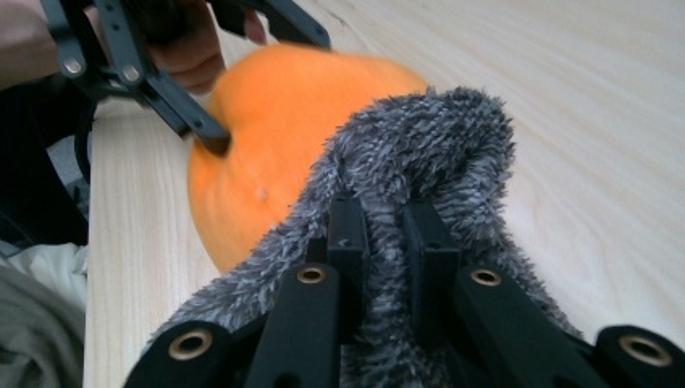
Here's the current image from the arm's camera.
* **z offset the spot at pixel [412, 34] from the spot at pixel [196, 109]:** 0.191 m
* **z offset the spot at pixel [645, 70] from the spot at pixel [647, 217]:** 0.071 m
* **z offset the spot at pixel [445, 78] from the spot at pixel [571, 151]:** 0.067 m
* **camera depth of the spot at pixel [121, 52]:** 0.142 m
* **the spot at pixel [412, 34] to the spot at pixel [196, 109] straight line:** 0.256 m
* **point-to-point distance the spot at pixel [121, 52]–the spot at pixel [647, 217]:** 0.255 m
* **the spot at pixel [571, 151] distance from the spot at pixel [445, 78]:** 0.110 m
